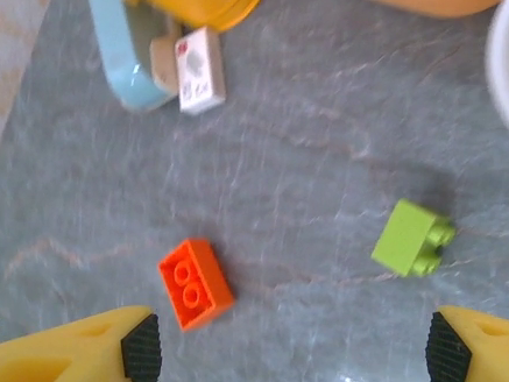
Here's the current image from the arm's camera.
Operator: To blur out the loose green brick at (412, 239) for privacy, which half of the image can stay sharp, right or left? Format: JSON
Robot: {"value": "left"}
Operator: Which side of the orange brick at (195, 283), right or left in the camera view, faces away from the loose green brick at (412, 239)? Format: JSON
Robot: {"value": "left"}
